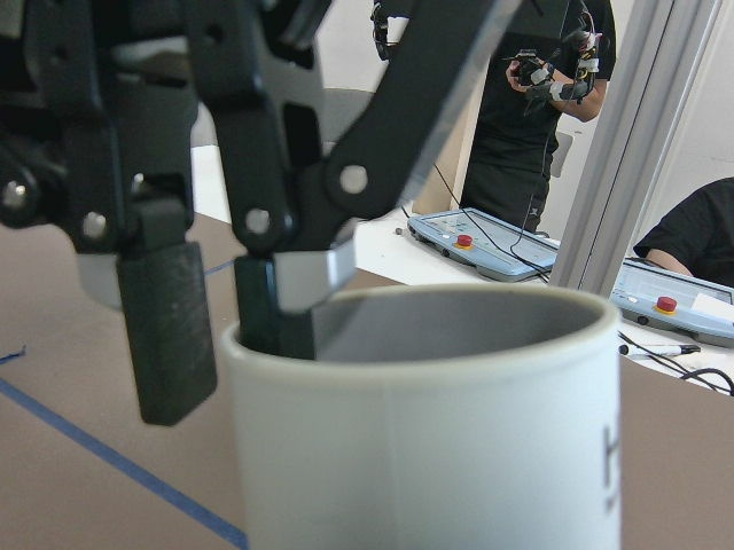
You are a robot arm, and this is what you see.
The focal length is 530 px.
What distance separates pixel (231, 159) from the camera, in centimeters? About 10.6 cm.
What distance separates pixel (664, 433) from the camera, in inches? Roughly 18.4 in from the viewpoint.
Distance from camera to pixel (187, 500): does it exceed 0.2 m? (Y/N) Y
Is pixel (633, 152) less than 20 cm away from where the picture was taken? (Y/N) N
